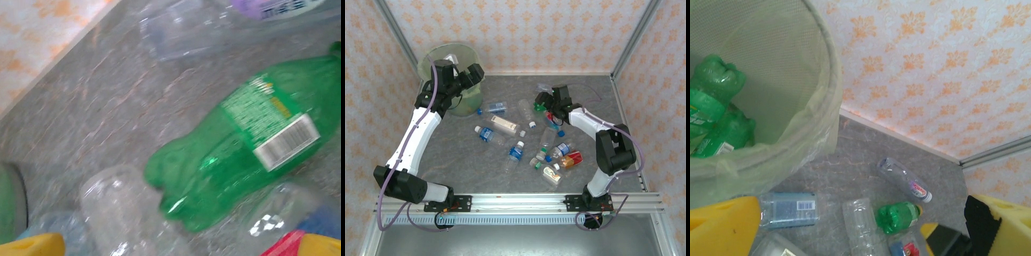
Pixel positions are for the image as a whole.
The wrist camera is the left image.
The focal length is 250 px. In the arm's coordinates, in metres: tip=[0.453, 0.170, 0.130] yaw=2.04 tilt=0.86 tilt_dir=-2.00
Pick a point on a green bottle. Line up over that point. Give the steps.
Green bottle: at (250, 146)
Spot straight below the gripper: (244, 229)
Error right in the image: about 0.009 m
Error up in the image: about 0.044 m
Image right, in the arm's axes = (cos(yaw), sin(yaw)) = (cos(2.04), sin(2.04)) = (-0.452, 0.892)
Image up, in the arm's axes = (-sin(yaw), cos(yaw)) = (-0.892, -0.452)
Move = error right * image right + error up * image up = 0.009 * (-0.452, 0.892) + 0.044 * (-0.892, -0.452) = (-0.043, -0.012) m
New position = tip + move = (0.453, 0.170) + (-0.043, -0.012) = (0.410, 0.158) m
Length of the move = sqrt((-0.043)^2 + (-0.012)^2) = 0.045 m
Lined up before the move (within 0.02 m)? 0.045 >= 0.02, so no
